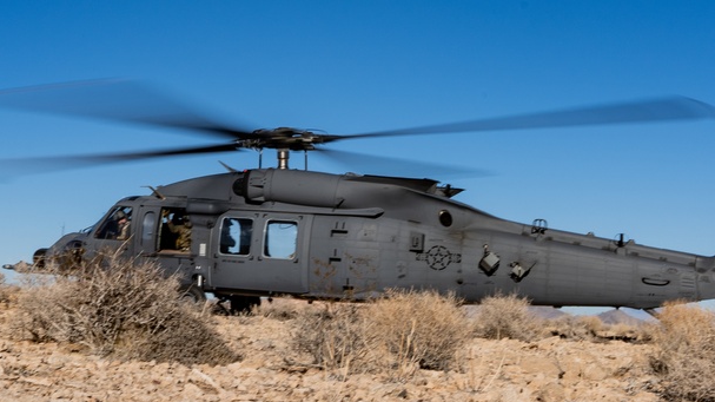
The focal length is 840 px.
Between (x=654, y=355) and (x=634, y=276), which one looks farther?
(x=634, y=276)

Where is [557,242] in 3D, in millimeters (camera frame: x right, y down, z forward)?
(3975, 821, 16388)

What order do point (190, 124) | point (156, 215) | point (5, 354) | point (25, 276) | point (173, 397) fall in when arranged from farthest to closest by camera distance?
point (156, 215) > point (190, 124) > point (25, 276) > point (5, 354) > point (173, 397)

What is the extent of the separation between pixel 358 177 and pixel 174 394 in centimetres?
1004

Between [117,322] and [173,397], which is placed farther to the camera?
[117,322]

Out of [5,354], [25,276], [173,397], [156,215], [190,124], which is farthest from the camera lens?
[156,215]

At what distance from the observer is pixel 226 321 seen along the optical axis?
1630 centimetres

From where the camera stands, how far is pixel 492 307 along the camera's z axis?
51.5 ft

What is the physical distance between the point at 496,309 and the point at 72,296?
791cm

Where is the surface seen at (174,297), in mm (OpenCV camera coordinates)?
(-2403, 1275, 11309)

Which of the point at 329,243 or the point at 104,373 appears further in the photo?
the point at 329,243

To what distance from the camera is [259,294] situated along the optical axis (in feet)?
57.8

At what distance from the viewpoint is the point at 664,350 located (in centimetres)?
997

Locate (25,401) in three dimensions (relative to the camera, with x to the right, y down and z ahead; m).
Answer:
(-2.44, 1.48, 6.42)

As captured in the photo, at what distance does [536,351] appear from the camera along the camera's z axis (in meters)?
12.6

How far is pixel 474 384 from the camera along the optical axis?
27.3ft

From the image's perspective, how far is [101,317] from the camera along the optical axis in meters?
10.5

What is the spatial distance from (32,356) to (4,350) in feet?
2.17

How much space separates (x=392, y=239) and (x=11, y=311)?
696 centimetres

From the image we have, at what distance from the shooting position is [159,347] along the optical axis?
965cm

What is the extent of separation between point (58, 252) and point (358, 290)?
671cm

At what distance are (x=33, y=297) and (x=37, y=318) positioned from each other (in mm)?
334

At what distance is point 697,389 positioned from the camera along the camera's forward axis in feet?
24.9
